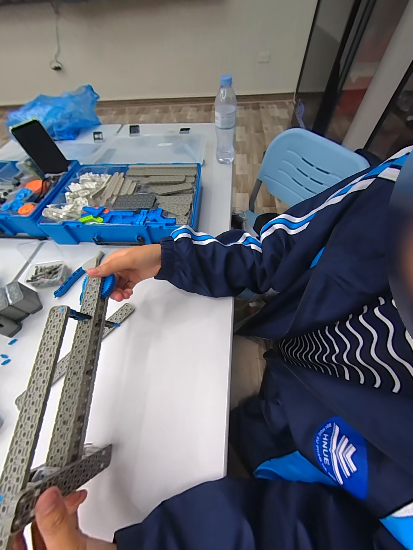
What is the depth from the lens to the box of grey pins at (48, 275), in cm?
44.3
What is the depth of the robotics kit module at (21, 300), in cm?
39.7
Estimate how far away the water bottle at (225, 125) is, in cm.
61.3
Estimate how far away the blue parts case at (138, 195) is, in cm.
53.2
